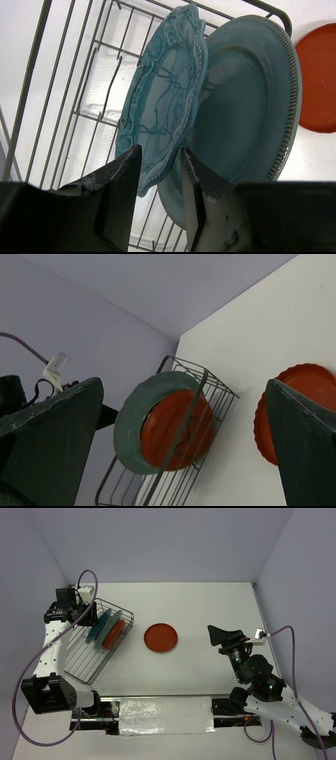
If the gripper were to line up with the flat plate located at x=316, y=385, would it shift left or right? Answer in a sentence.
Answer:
To line up with the flat plate located at x=316, y=385, the gripper must shift right.
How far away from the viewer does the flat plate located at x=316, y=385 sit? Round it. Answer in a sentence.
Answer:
The flat plate located at x=316, y=385 has a depth from the camera of 49 cm.
